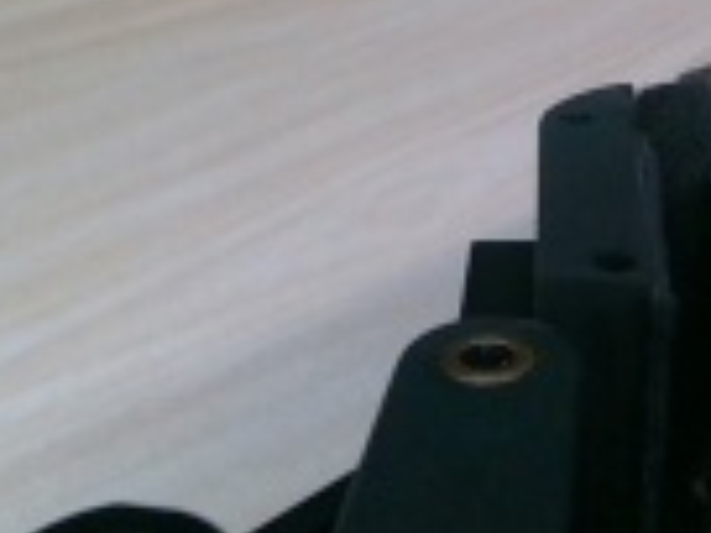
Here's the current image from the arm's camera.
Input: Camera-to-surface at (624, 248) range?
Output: About 3.2 inches from the camera.
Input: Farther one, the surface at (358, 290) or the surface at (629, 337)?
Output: The more distant is the surface at (358, 290).
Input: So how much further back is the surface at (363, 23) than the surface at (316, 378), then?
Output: My estimate is 1.6 inches.
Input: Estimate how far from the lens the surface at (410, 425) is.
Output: Somewhere near 2.7 inches.
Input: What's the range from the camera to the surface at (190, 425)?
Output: I'd say 9.2 inches.
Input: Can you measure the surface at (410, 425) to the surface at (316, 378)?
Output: Around 6.6 inches, point to point.
